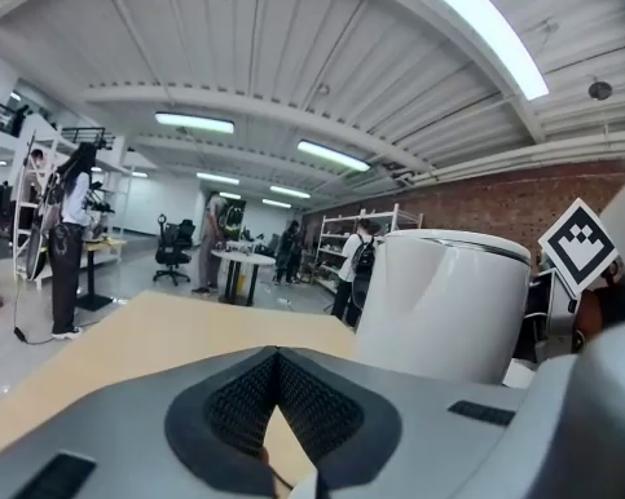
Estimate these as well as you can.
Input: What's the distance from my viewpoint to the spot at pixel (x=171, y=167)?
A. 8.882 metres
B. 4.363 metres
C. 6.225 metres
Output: B. 4.363 metres
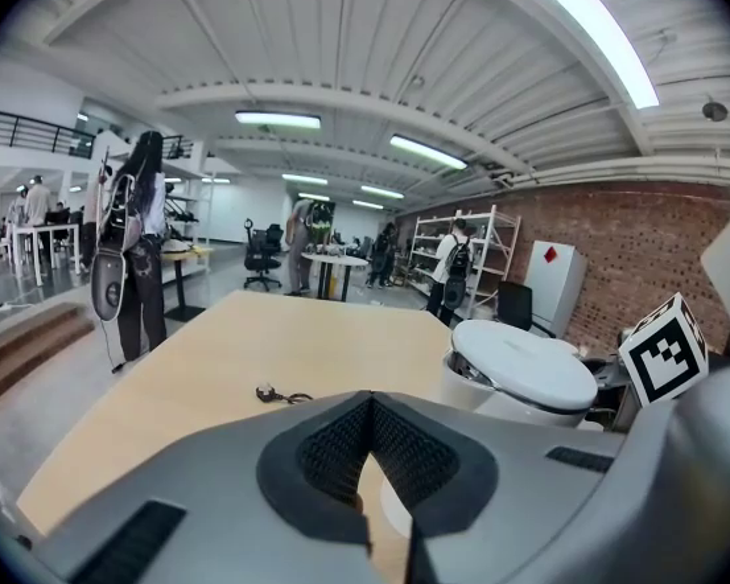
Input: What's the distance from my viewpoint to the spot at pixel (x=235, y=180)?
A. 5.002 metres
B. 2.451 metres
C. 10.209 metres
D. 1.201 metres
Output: A. 5.002 metres
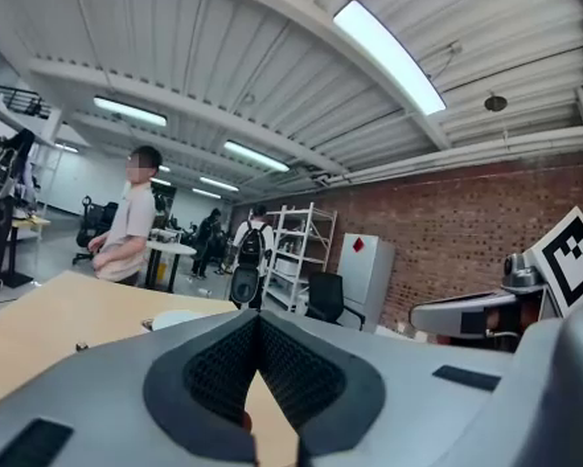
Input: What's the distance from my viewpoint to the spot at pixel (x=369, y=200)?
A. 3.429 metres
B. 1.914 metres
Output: A. 3.429 metres
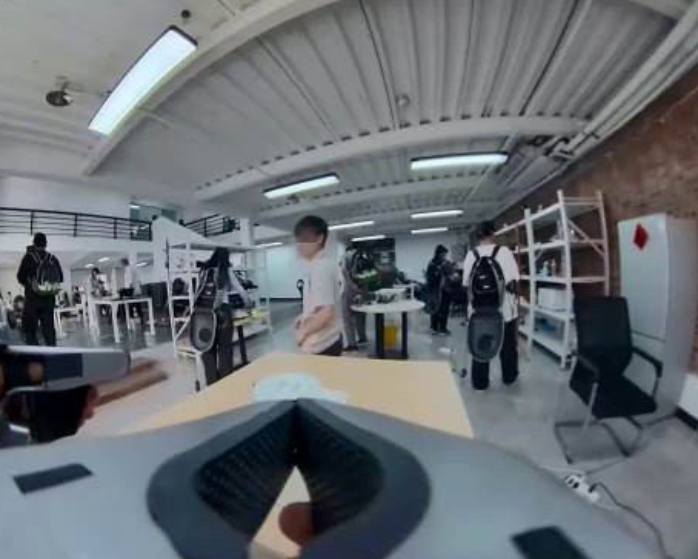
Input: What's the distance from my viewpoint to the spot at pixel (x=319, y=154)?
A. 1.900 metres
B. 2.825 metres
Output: B. 2.825 metres
